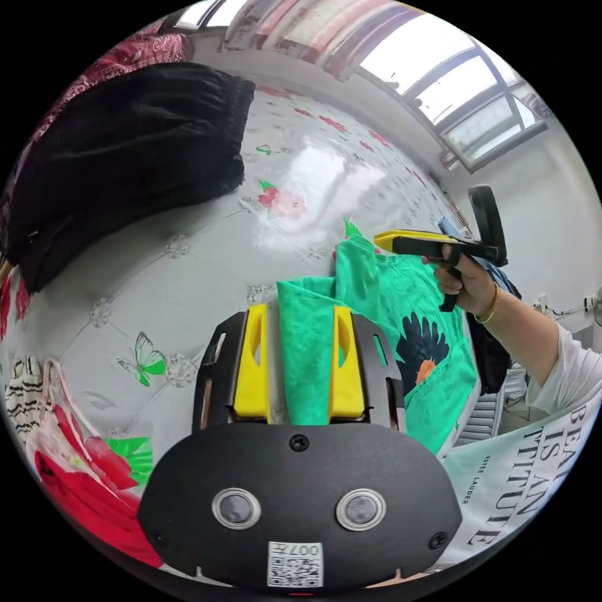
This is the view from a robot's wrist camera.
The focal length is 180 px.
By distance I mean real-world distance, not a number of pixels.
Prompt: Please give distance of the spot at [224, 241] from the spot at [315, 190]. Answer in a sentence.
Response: The distance of the spot at [224, 241] from the spot at [315, 190] is about 18.7 centimetres.

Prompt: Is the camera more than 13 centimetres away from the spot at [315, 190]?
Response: Yes

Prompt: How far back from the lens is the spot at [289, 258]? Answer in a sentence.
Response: The distance between the lens and the spot at [289, 258] is 19.9 centimetres.

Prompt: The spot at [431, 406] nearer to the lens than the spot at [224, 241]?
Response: No

